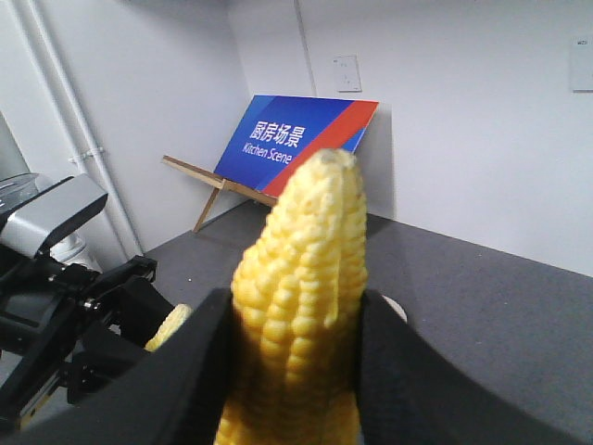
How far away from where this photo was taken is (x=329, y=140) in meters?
1.109

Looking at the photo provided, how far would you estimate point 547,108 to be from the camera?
0.802 m

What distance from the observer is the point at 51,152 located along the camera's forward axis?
1206 millimetres

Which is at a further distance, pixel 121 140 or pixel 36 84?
pixel 121 140

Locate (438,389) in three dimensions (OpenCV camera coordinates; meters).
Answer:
(0.023, 0.029, 0.072)

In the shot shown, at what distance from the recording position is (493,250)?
102.5 cm

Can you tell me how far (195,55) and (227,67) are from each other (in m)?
0.112

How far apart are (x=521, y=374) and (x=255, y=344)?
751 millimetres

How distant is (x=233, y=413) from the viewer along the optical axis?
0.350 ft

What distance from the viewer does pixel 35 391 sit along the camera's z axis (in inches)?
10.07

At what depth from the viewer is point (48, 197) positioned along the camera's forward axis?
27.8 centimetres

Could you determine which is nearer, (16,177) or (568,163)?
(568,163)

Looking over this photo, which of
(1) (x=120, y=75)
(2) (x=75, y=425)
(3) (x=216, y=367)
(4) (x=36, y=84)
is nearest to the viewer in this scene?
(2) (x=75, y=425)

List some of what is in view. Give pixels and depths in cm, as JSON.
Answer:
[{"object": "blue-and-red sign", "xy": [292, 139], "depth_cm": 122.6}]

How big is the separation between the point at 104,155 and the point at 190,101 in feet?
0.995

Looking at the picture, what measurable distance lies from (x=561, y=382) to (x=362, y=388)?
0.740m

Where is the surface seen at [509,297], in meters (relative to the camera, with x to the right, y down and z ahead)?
(0.411, 0.172, 0.880)

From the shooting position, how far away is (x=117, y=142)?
4.247ft
